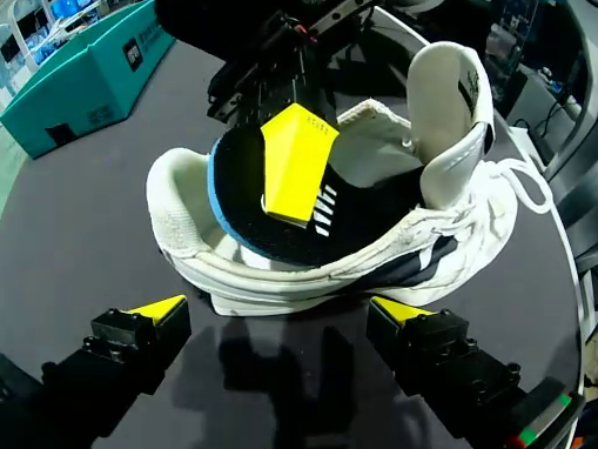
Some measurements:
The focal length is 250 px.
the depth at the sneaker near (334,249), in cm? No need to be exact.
11 centimetres
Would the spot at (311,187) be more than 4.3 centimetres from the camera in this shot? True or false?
true
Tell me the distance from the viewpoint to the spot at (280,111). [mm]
86 millimetres
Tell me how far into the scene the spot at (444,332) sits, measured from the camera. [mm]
65 millimetres
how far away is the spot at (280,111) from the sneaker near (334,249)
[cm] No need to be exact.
6 centimetres
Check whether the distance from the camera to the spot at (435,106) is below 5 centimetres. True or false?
false
